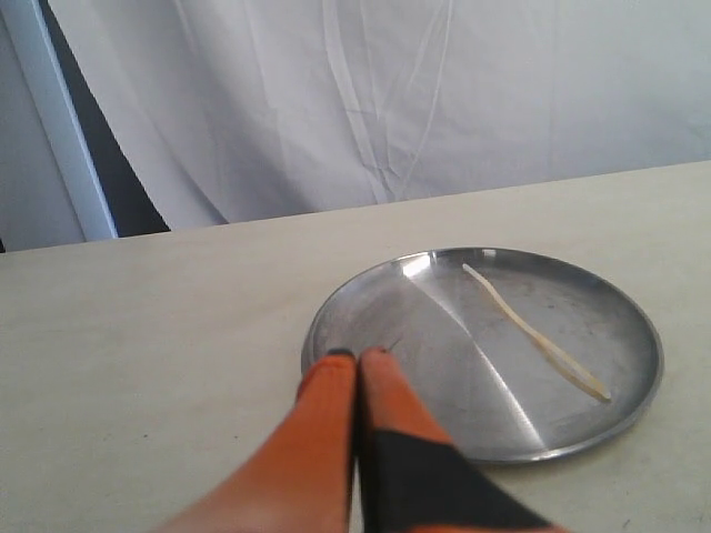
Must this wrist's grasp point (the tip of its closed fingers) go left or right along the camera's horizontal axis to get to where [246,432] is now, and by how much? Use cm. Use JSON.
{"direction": "left", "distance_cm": 7.6}

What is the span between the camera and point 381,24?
69.0 cm

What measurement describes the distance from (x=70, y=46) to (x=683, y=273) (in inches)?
29.03

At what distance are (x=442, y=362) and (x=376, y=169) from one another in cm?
41.6

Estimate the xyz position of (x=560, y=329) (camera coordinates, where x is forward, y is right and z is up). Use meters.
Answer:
(0.438, 0.164, -0.069)

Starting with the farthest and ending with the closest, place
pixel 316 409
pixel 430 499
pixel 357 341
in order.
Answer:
1. pixel 357 341
2. pixel 316 409
3. pixel 430 499

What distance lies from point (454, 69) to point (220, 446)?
554 mm

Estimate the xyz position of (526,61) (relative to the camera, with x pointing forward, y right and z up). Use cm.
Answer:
(72.1, 22.6, 23.7)

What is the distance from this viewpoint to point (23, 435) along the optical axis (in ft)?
1.314

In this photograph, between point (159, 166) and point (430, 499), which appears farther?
point (159, 166)

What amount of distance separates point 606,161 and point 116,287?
67.6 centimetres

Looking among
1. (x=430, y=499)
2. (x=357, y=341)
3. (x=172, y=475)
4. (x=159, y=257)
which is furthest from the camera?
(x=159, y=257)

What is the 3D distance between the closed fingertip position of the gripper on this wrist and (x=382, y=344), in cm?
32.4

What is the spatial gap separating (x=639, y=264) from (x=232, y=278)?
1.306 feet

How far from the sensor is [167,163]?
0.788 metres

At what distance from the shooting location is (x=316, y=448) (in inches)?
3.04

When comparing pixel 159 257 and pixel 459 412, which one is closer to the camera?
pixel 459 412

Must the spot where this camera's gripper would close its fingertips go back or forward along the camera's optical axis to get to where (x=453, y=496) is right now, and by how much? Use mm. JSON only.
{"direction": "back", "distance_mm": 54}

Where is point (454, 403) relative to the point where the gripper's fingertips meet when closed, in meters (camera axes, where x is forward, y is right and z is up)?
(0.260, 0.068, -0.080)

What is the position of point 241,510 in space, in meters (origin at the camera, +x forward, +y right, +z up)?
(0.061, -0.012, -0.030)

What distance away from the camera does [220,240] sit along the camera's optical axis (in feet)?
2.140

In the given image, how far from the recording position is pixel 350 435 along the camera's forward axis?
0.090 metres

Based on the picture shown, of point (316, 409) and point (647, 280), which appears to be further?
point (647, 280)

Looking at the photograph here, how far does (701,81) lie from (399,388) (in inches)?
33.02

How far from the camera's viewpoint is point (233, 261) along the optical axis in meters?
0.601

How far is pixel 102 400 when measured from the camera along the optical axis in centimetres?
42.6

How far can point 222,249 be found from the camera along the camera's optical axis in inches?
24.85
